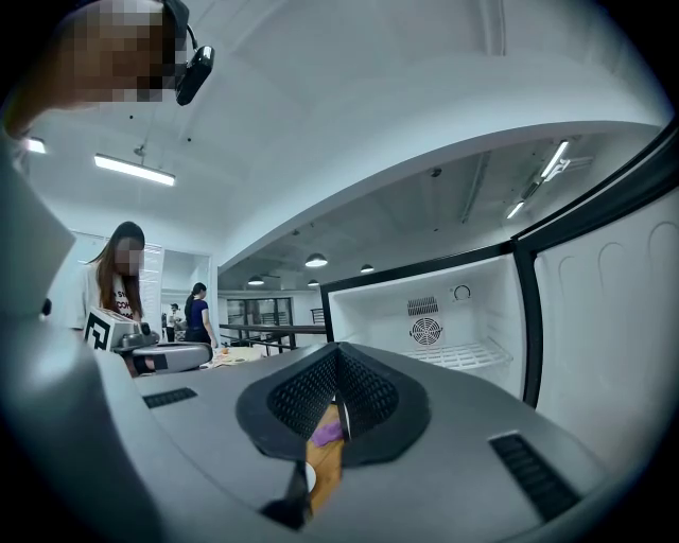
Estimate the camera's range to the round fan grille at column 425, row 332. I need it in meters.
0.42
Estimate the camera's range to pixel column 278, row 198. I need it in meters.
1.94
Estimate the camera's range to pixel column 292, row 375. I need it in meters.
0.07
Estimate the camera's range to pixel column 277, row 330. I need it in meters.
1.71
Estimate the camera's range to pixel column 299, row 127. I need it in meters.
1.85
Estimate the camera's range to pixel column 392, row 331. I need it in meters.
0.48
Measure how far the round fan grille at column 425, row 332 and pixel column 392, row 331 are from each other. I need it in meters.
0.11
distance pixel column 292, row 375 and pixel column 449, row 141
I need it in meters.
1.58
